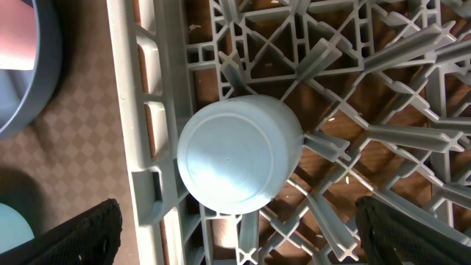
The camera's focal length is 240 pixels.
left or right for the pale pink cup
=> Left
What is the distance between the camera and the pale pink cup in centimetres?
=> 18.4 centimetres
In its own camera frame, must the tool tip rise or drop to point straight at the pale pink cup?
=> Up
